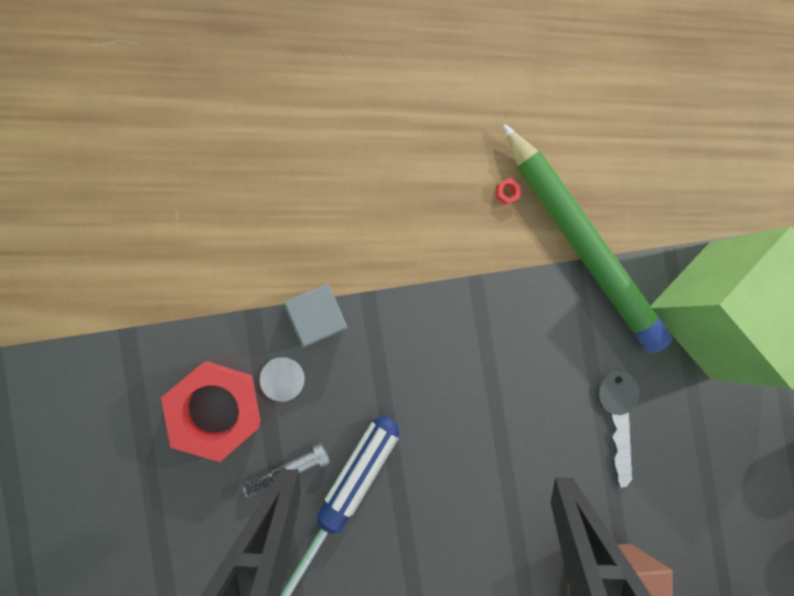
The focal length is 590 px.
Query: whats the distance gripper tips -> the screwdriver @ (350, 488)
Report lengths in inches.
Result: I estimate 3.4 inches.
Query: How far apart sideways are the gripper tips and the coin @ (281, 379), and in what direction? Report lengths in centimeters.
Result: Just about 5.7 centimeters to the left.
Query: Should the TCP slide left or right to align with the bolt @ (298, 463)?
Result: Left, judging by the image.
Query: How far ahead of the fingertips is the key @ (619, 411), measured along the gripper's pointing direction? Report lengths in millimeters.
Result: The key @ (619, 411) is 99 millimeters ahead.
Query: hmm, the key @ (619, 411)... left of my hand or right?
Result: right
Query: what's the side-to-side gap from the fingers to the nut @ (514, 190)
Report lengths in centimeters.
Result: My estimate is 4.1 centimeters to the right.
